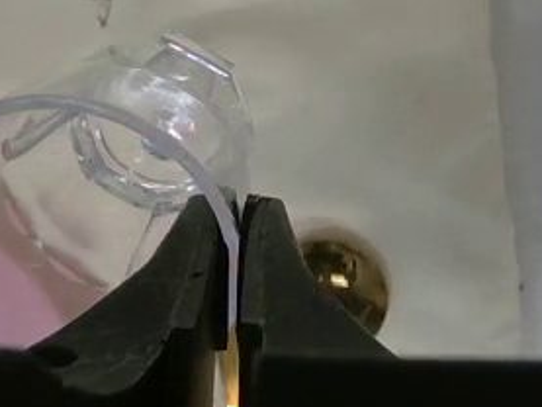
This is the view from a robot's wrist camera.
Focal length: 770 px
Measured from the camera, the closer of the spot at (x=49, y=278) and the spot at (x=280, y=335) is the spot at (x=280, y=335).
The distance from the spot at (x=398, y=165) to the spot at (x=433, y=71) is 3 cm.
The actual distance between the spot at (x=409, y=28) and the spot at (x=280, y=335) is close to 17 cm.
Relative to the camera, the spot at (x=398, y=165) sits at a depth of 24 cm.
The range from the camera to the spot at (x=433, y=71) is 24 cm.
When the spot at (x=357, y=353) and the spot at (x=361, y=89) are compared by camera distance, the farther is the spot at (x=361, y=89).
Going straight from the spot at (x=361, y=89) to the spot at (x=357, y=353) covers 17 cm.
